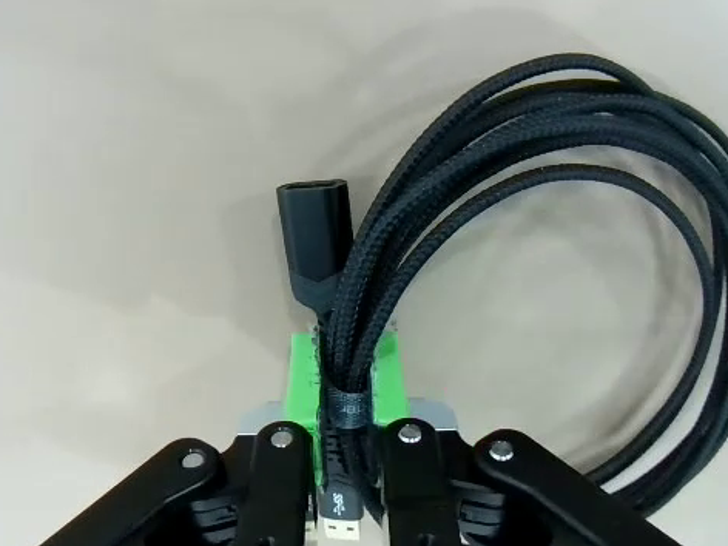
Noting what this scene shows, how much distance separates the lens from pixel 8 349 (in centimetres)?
16.2

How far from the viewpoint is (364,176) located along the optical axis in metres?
0.154

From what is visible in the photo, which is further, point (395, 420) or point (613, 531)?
point (395, 420)

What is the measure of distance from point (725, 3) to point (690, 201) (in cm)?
7.0

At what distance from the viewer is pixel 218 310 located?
163 mm

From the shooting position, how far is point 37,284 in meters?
0.156

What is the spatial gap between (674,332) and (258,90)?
6.26 inches

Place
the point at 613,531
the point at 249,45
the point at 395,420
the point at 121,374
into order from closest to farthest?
the point at 613,531, the point at 395,420, the point at 249,45, the point at 121,374

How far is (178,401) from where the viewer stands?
17.1 centimetres

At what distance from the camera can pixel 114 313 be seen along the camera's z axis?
0.161 meters

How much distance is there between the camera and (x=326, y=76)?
14.6 cm

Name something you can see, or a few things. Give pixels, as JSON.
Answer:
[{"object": "black braided cable", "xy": [580, 249]}]

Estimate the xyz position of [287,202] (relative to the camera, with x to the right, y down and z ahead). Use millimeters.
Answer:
(-20, -18, 143)

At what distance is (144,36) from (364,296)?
0.095m

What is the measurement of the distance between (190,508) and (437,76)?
0.406ft

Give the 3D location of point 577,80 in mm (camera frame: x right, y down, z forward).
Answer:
(61, -54, 144)

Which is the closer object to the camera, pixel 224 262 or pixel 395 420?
pixel 395 420

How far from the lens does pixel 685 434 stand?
19.0cm
